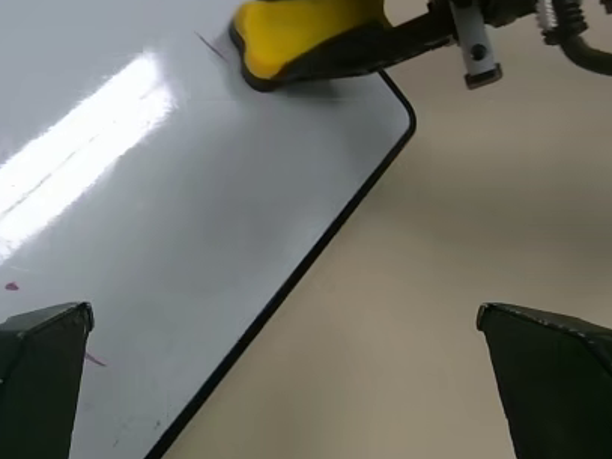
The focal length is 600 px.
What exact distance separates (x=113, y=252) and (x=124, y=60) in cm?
7.1

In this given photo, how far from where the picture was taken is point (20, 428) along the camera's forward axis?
0.065 metres

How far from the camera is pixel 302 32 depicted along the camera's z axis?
0.236 meters

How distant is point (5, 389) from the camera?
0.062m

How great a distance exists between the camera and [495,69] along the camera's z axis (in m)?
0.210

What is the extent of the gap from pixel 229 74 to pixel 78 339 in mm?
162

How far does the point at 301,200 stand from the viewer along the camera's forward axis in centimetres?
23.8

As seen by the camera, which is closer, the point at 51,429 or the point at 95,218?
the point at 51,429

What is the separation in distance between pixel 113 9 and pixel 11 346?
173 mm

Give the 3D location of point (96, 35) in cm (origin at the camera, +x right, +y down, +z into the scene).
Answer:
(-7.3, -6.8, 20.4)

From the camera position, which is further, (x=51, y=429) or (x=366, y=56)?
(x=366, y=56)

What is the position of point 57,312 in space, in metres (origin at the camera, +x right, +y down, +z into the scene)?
(-0.039, 0.013, 0.089)

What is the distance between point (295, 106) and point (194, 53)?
0.154ft

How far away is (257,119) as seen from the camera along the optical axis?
238 mm

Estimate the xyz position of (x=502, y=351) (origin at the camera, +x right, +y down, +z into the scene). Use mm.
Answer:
(33, 21, 102)

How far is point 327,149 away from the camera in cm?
25.4

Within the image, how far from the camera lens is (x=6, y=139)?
17.2 centimetres

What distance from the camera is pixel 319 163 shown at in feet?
0.819

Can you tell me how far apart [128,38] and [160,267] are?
0.279 feet

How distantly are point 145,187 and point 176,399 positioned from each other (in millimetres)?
71
